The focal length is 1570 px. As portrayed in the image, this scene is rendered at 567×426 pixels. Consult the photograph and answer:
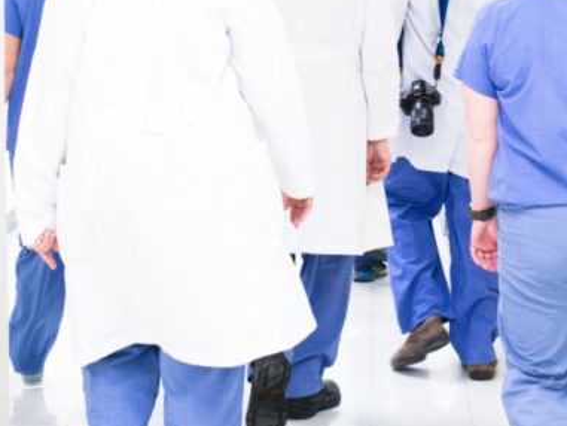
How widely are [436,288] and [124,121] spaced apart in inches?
74.4

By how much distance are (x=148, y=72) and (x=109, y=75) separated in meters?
0.07

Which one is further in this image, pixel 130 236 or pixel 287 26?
pixel 287 26

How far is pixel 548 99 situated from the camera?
2873 millimetres

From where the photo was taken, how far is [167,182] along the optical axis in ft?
9.23

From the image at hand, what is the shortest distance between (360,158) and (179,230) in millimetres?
1266

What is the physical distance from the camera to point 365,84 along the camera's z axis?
3.97 meters

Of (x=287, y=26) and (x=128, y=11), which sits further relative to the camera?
(x=287, y=26)

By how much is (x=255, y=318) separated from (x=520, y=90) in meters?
0.65

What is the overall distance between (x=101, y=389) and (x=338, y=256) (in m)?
1.16

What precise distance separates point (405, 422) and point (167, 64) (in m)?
1.58

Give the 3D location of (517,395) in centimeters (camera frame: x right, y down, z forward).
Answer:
(45, 35, 302)

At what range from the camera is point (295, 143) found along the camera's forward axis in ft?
9.85

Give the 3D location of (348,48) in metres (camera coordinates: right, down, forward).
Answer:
(0.16, -0.41, 3.94)

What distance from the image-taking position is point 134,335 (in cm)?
293

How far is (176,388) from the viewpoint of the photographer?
297 cm

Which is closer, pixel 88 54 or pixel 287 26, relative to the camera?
pixel 88 54

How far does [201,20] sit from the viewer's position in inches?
112

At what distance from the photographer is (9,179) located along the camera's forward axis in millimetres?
7580

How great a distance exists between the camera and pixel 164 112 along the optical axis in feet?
9.26

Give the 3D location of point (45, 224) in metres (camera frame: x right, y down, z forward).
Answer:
(-0.45, 0.02, 2.96)
